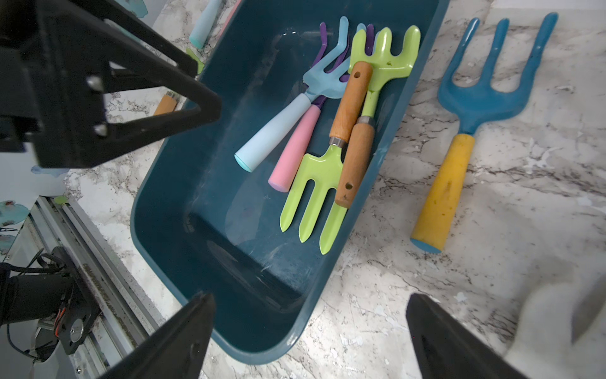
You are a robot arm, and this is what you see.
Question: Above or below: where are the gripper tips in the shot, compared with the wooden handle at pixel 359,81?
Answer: below

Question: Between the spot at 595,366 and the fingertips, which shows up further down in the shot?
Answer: the spot at 595,366

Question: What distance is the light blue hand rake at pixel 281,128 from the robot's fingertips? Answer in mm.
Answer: 170 millimeters

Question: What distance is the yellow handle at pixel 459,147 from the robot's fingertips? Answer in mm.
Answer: 183 millimeters

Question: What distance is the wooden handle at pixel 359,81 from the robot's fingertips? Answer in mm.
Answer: 198 millimeters

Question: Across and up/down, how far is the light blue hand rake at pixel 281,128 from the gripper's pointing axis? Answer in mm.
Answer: 26 millimeters left / 41 millimeters up

